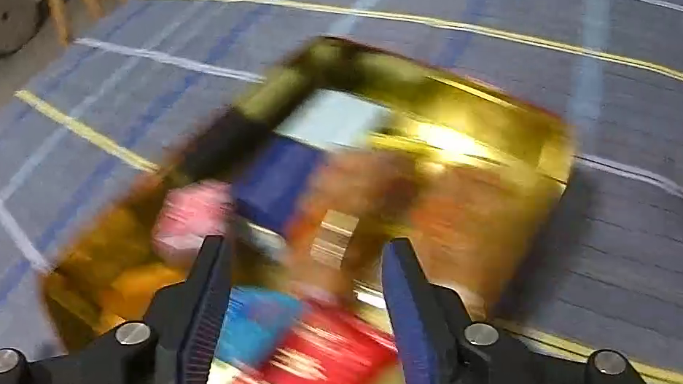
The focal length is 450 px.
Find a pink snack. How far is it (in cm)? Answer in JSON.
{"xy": [193, 225], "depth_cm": 21.2}
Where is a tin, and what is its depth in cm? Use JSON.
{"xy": [536, 127], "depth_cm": 20.5}
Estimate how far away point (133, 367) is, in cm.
6.9
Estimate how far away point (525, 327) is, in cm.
17.3
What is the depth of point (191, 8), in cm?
50.3
